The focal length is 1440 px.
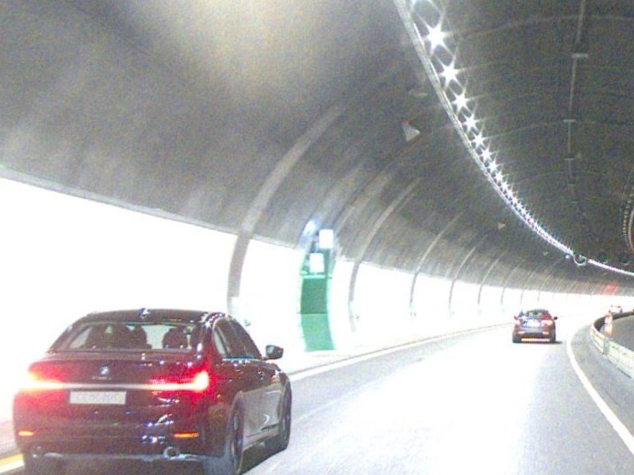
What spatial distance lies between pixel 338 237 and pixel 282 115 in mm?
17276

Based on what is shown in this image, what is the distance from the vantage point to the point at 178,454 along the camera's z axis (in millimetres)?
11020

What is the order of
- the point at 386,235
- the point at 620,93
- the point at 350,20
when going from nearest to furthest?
the point at 350,20 < the point at 620,93 < the point at 386,235

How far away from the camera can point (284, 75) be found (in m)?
28.2

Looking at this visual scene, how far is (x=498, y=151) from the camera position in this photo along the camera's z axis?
59.0 m

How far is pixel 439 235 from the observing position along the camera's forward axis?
73.5 meters

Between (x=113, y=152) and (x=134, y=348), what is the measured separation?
1197 centimetres

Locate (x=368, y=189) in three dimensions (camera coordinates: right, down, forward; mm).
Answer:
(1657, -1474, 46576)

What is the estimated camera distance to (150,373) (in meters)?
11.1

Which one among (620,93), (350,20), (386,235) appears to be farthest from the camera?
(386,235)

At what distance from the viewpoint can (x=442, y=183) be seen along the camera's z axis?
5959 centimetres

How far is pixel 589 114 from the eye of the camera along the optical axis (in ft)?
168

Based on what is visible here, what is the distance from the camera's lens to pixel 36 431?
10943 millimetres

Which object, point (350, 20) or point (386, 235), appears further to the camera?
point (386, 235)

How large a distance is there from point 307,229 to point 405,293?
29.9m

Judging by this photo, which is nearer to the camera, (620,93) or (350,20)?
(350,20)

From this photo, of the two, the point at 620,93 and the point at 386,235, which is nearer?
the point at 620,93

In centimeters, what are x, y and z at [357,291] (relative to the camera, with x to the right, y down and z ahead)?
(158, 198, 5574)

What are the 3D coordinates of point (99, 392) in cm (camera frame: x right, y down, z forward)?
(-160, 111, 1100)

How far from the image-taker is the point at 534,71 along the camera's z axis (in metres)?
41.1

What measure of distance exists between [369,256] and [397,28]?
86.2ft

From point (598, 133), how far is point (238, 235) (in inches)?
1054

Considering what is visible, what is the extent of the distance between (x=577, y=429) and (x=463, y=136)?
32.3 m
